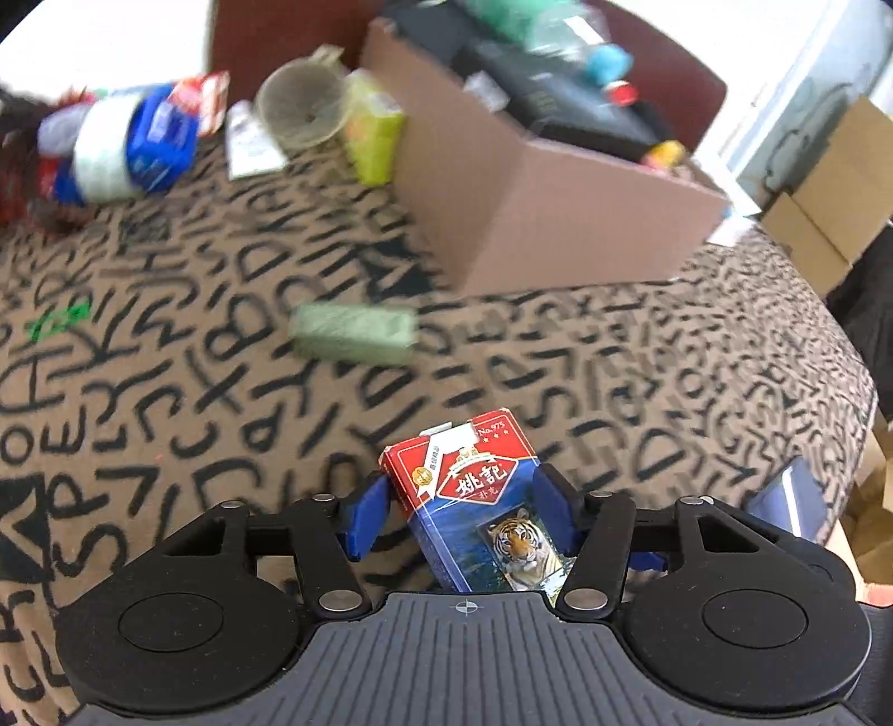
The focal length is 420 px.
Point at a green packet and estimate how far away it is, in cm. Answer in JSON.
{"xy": [361, 334], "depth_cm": 19.6}
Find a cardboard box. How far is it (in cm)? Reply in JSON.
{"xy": [801, 251], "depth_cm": 99.9}
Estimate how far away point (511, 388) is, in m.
0.230
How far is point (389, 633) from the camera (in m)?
0.054
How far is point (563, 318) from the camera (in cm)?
28.1
